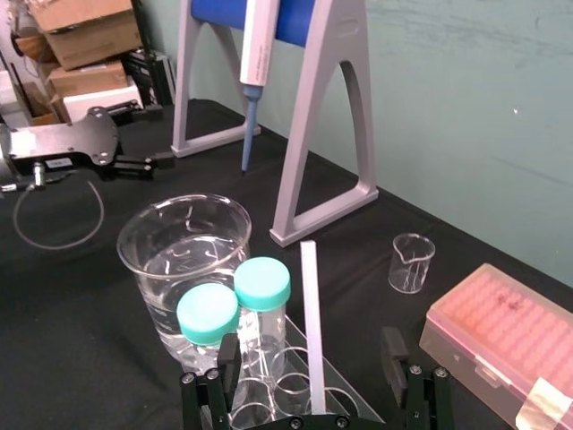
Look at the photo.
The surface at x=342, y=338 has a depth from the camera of 317 millimeters.
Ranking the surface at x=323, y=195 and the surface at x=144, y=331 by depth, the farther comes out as the surface at x=323, y=195.
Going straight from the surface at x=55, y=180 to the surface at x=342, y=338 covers 346 millimeters.
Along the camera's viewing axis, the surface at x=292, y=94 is 980 millimeters out.
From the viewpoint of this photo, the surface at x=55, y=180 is 383 millimeters away.
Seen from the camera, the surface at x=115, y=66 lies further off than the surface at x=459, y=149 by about 870 millimeters.
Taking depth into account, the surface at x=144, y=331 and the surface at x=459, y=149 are 618 millimeters apart.
